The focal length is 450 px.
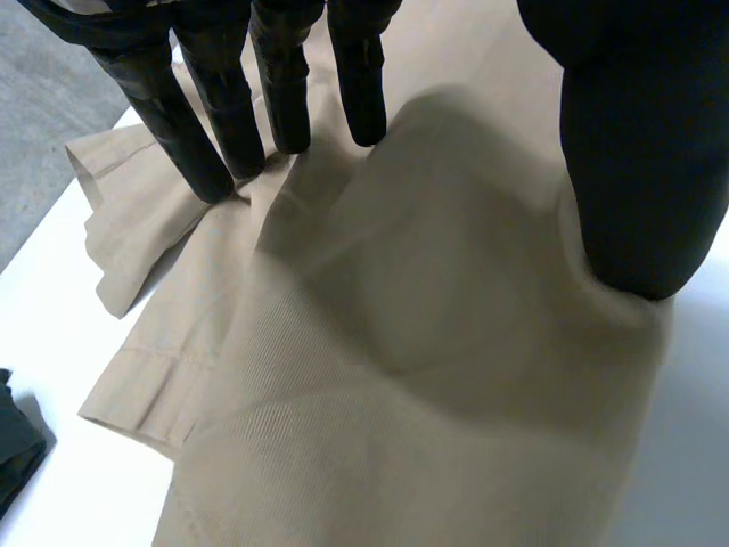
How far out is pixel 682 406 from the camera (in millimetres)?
115

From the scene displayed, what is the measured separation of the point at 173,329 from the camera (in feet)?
0.68

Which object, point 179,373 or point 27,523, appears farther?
point 27,523

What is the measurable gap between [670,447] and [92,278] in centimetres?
38.6

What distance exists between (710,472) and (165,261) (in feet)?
0.91

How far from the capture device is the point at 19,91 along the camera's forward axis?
556mm

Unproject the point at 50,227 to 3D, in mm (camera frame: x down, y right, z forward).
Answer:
(-61, -385, 541)

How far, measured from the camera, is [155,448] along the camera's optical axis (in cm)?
19.6

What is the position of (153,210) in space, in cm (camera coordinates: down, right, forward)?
(-4.2, -13.4, 28.2)

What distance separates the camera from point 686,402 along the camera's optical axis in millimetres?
116

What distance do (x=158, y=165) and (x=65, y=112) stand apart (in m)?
0.42

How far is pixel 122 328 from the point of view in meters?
0.28

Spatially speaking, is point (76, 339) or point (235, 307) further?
point (76, 339)

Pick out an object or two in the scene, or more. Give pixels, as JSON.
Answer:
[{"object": "tan cloth", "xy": [399, 433]}]

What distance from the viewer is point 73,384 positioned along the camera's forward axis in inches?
11.14

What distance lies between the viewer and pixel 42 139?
0.58 metres

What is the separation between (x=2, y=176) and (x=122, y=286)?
0.43m

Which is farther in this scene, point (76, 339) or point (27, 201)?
point (27, 201)
